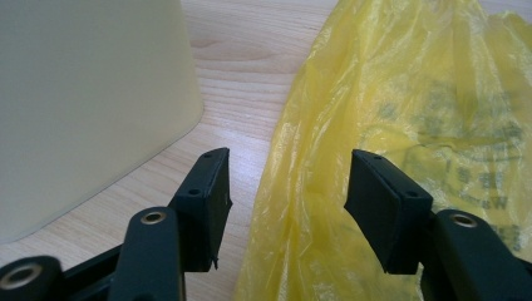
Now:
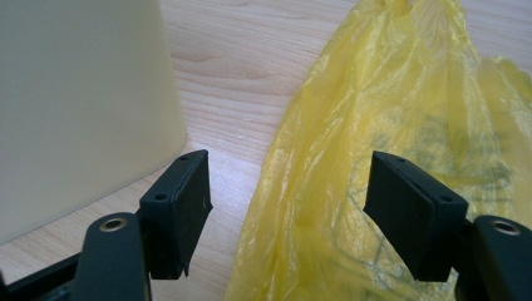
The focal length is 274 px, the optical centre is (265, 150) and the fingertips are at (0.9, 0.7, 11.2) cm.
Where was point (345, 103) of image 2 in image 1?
[350, 72]
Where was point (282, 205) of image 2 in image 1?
[293, 173]
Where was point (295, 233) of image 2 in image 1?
[307, 199]
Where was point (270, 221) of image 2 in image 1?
[282, 190]
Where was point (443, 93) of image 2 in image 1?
[450, 56]
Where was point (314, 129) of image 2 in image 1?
[320, 101]
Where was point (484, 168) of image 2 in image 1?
[495, 127]
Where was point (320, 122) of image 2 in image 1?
[326, 93]
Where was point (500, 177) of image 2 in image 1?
[511, 135]
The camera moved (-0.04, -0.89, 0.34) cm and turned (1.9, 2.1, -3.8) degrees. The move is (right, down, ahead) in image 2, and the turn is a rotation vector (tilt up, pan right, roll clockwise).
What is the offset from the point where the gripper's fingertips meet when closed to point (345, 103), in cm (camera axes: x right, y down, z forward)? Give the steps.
In image 1: (350, 72)
Lens distortion: small
Without the rotation = (350, 72) rotated by (-1.9, -2.1, 3.8) degrees = (343, 88)
Shift in y = 88 - 103 = -15 px
Pixels from centre = 88 - 150 = -62 px
Depth = (focal length · move down - pixels from centre · move ahead) / shift = (274 · (-0.89) - (-62) · 0.34) / (-15) = (-243.86 - (-21.08)) / (-15) = -222.78 / (-15) = 14.9 cm
Right of the camera = (x - centre x) · depth / focal length = (345 - 265) · 14.9 / 274 = 4.4 cm
Down from the camera = (y - centre y) · depth / focal length = (103 - 150) · 14.9 / 274 = -2.6 cm
Offset = (right, down, depth) - fingertips = (4.4, -2.6, 14.9) - (0.9, 0.7, 11.2) = (3.5, -3.3, 3.7) cm
Is that point where the fingertips would close? no
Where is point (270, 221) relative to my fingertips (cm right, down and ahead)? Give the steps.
In image 1: (282, 190)
Lens distortion: small
Without the rotation = (282, 190) rotated by (-1.9, -2.1, 3.8) degrees = (269, 200)
Shift in y = 200 - 221 = -21 px
Pixels from centre = 200 - 150 = 50 px
Depth = (focal length · move down - pixels from centre · move ahead) / shift = (274 · (-0.89) - 50 · 0.34) / (-21) = (-243.86 - 17) / (-21) = -260.86 / (-21) = 12.4 cm
Right of the camera = (x - centre x) · depth / focal length = (270 - 265) · 12.4 / 274 = 0.2 cm
Down from the camera = (y - centre y) · depth / focal length = (221 - 150) · 12.4 / 274 = 3.2 cm
Offset = (right, down, depth) - fingertips = (0.2, 3.2, 12.4) - (0.9, 0.7, 11.2) = (-0.7, 2.5, 1.2) cm
Is that point where the fingertips would close? no
